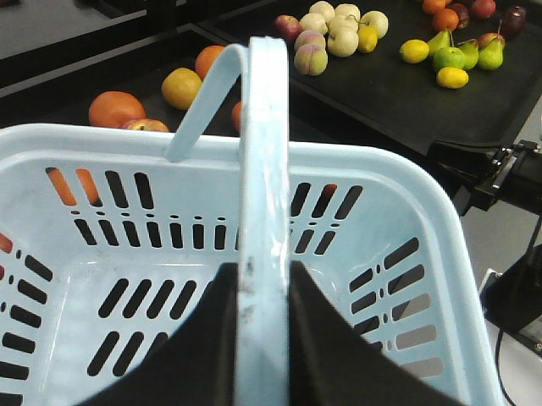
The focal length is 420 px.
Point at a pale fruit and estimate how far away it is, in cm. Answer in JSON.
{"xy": [313, 21], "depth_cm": 113.3}
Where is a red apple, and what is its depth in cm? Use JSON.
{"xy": [289, 27], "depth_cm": 109.8}
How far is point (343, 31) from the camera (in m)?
1.097
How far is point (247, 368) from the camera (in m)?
0.094
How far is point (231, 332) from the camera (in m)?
0.085
